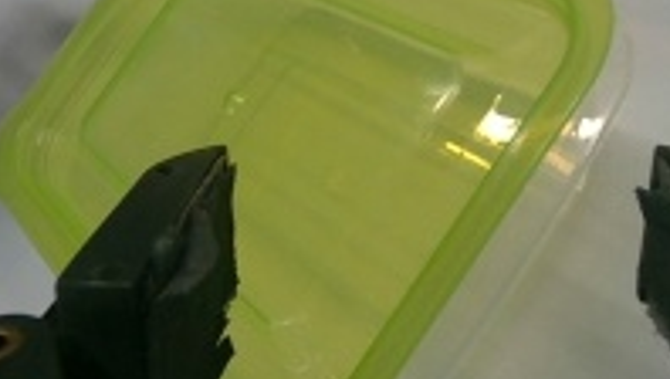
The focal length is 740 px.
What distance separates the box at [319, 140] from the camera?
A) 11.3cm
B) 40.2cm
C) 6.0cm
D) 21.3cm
D
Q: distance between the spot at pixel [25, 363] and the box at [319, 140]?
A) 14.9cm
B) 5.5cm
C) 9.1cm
A
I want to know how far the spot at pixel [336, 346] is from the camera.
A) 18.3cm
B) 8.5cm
A
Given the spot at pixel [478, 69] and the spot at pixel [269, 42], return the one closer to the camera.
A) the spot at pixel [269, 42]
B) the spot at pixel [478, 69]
B
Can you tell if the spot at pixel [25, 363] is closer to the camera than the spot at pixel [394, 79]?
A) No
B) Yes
B
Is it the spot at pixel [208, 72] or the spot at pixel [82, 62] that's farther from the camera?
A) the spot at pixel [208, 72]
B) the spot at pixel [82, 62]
A
